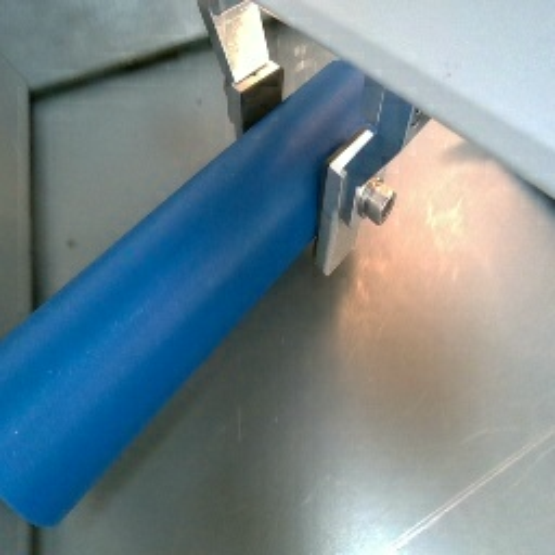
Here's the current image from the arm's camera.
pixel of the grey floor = (412, 412)
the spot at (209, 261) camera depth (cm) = 11
